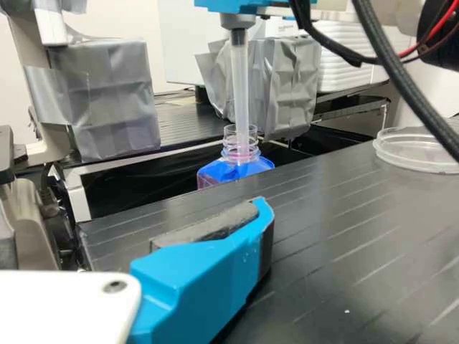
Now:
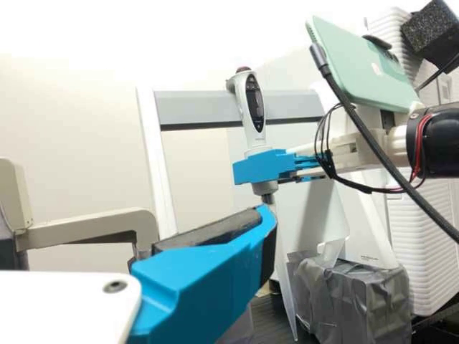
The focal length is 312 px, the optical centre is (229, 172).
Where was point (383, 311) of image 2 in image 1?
[289, 76]
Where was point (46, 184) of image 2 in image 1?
out of view
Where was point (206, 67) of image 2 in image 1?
out of view
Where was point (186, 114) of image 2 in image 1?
out of view
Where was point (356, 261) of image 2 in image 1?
[273, 34]
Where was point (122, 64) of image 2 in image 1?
out of view
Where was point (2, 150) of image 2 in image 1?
out of view
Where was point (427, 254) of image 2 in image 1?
[344, 28]
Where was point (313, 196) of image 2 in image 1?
out of view
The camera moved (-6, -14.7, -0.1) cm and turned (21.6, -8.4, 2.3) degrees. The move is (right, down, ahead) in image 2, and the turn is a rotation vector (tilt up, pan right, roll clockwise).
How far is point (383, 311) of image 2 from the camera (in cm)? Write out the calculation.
In image 1: (289, 76)
Lens distortion: small
Without the rotation = (289, 76) rotated by (-21.6, 8.4, -2.3) degrees = (333, 192)
Shift in y = 192 - 311 = -119 px
Pixels from centre = 192 - 172 = 20 px
Depth = (focal length * move down - pixels from centre * move ahead) / shift = (312 * (-14.7) - 20 * (-0.1)) / (-119) = (-4586.4 - (-2)) / (-119) = -4584.4 / (-119) = 38.5 cm
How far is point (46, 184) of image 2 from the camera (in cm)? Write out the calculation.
In image 1: out of view, so can't triangulate
Depth by eye ~ 101.9 cm
